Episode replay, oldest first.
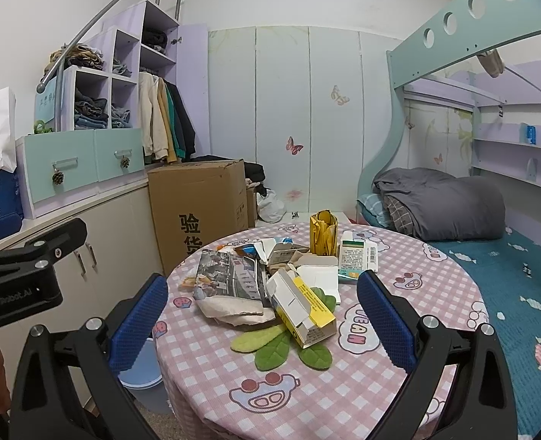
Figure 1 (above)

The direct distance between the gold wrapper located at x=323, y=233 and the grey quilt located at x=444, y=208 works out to 40.5 in.
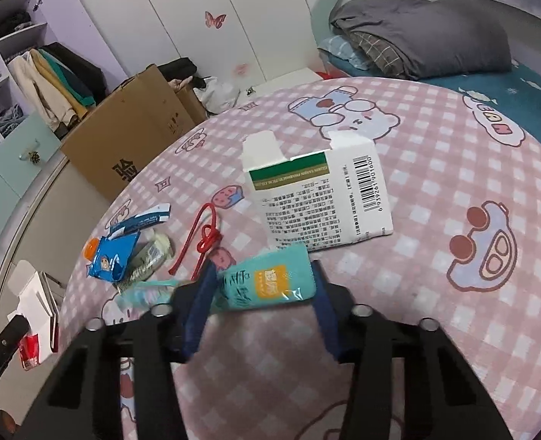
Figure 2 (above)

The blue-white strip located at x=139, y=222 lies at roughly 8.4 in from the camera.
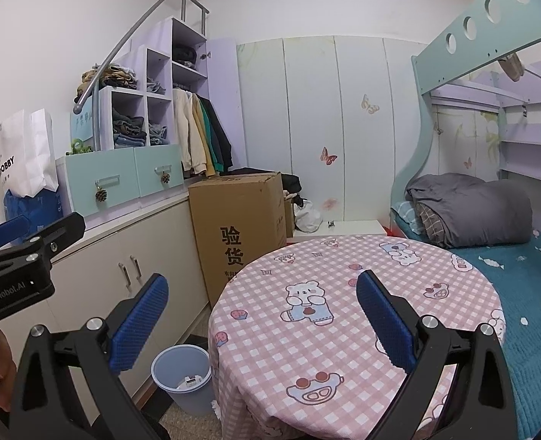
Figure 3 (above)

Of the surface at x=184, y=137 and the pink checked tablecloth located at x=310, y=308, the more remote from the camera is the surface at x=184, y=137.
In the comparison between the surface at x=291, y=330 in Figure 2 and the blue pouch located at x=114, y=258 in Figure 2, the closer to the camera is the surface at x=291, y=330 in Figure 2.
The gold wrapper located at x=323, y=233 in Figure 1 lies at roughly 15.9 in from the camera.
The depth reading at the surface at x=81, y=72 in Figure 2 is 28.3 in.
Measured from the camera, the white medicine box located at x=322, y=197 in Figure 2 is 4.7 in away.
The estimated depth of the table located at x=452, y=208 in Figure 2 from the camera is 4.5 in.
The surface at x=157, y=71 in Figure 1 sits 55.4 in from the camera.
